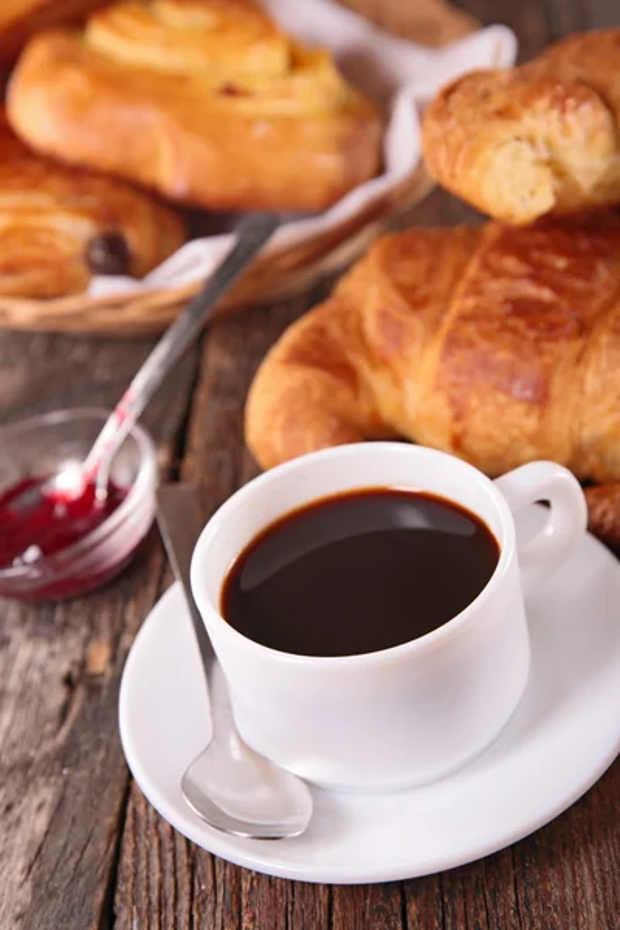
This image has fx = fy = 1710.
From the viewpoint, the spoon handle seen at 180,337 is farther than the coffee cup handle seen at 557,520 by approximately 15.1 cm.
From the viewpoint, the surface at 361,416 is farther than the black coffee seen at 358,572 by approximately 10.5 cm.
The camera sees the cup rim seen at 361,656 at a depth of 40.0 cm.
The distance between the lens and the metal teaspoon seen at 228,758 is 43.9 cm.
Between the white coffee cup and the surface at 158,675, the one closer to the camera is the white coffee cup.
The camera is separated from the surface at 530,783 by 41.7 cm.
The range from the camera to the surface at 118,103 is 64.7 cm.
